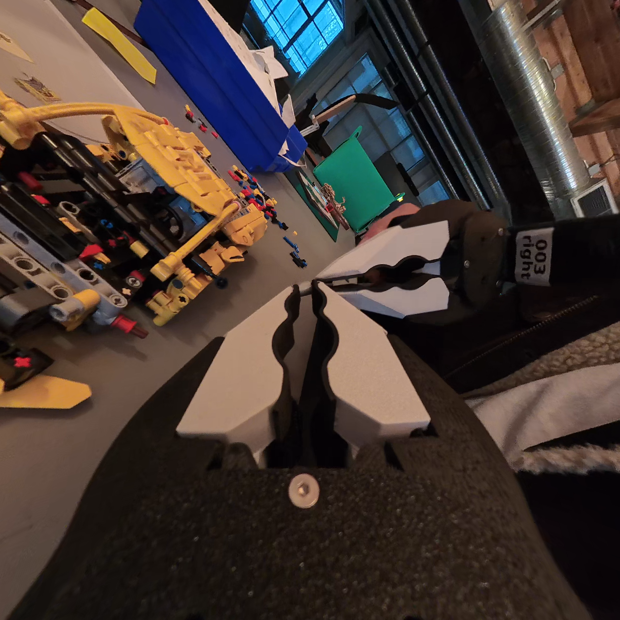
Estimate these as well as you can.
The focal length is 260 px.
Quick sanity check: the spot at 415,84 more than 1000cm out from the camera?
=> Nope
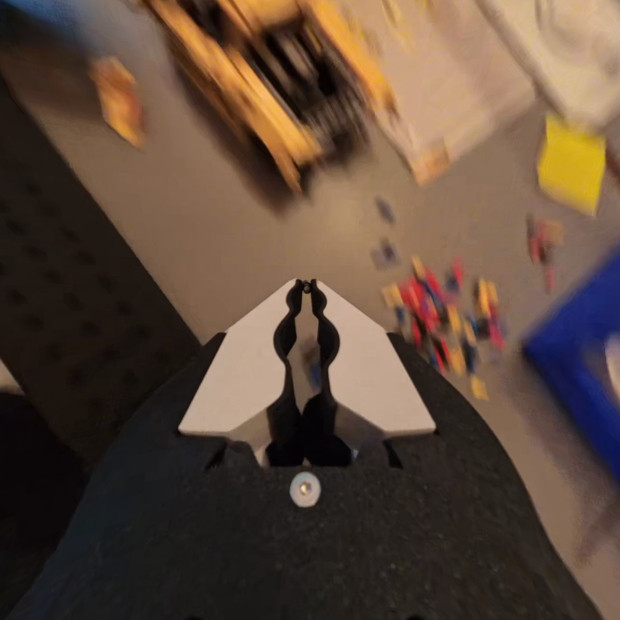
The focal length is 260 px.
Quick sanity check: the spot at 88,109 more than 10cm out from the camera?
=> Yep
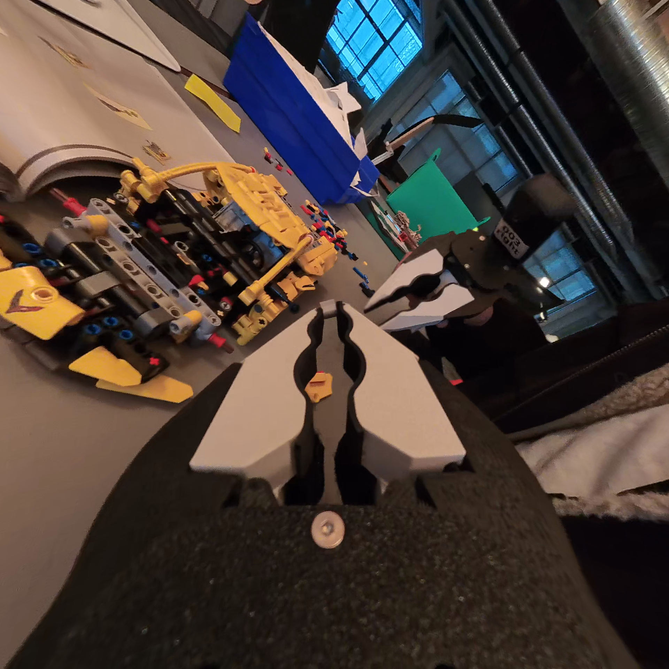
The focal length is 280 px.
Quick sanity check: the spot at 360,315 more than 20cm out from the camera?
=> Nope
